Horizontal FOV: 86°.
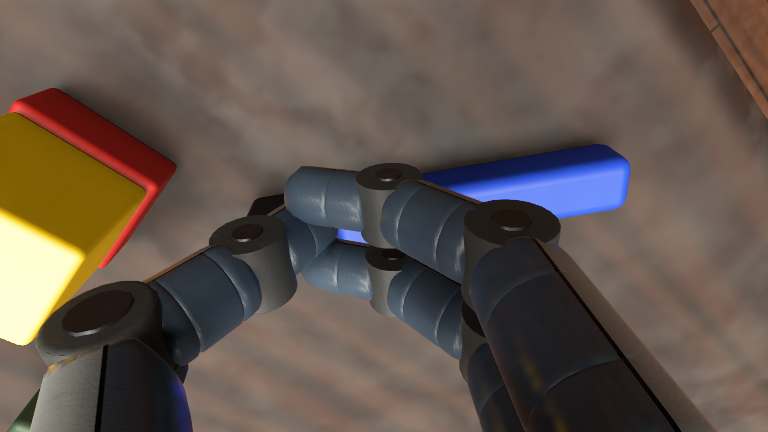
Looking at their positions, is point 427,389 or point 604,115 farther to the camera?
point 427,389

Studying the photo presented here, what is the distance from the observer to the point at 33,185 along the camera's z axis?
13.3cm

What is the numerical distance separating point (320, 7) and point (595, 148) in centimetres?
13.3

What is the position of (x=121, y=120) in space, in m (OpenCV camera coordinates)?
(-0.114, -0.041, 0.180)

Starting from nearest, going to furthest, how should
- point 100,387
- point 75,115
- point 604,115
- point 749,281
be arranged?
1. point 100,387
2. point 75,115
3. point 604,115
4. point 749,281

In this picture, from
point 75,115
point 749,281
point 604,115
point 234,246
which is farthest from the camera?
point 749,281

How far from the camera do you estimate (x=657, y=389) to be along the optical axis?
45 millimetres

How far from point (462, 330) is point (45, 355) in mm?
77

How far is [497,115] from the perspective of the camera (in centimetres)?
18.7

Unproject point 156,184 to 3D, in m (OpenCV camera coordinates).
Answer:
(-0.094, -0.013, 0.171)

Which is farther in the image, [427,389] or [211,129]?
[427,389]

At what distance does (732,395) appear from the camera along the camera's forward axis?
11.85 inches

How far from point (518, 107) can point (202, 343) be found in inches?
6.24

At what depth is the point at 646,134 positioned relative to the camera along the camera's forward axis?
19.6 cm

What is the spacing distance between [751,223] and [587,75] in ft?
0.446

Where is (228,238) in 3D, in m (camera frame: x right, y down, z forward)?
(-0.037, 0.005, 0.100)

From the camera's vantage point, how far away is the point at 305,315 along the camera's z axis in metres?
0.241

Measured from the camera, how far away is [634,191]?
21.1 centimetres

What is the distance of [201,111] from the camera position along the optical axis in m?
0.180

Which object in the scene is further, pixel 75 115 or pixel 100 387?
pixel 75 115

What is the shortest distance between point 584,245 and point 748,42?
1450 millimetres

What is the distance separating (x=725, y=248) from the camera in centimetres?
23.3

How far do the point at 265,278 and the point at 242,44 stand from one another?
0.368ft
